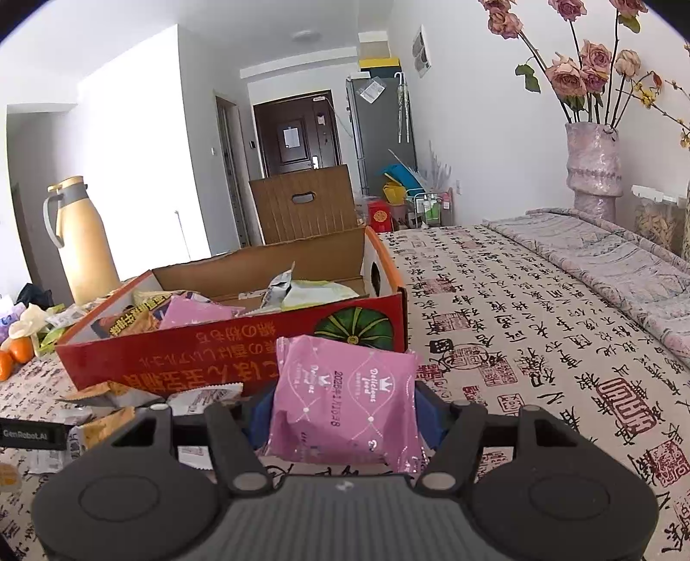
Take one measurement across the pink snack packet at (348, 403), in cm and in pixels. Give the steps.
Real size ≈ 5.0 cm
Opposite edges: (342, 465), (354, 345)
Apparent size = √((354 - 342)² + (465 - 345)²) = 121 px
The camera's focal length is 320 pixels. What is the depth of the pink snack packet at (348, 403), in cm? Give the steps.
Depth = focal length × real size / apparent size = 320 × 5.0 / 121 = 13.2 cm
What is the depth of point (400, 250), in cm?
53.8
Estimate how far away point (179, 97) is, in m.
2.072
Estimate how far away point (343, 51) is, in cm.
332.5
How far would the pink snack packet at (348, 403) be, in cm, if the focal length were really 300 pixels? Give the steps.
Depth = focal length × real size / apparent size = 300 × 5.0 / 121 = 12.4 cm
